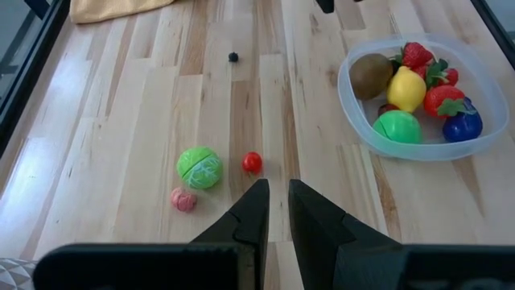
nearest to tool tip (the brown kiwi @ 370,74 vs the red berry @ 251,162) = red berry
fingertip distance (the yellow lemon @ 406,87) (cm) = 27.0
gripper-closest of the small dark berry @ 234,56 and the green leafy ball @ 199,168 = green leafy ball
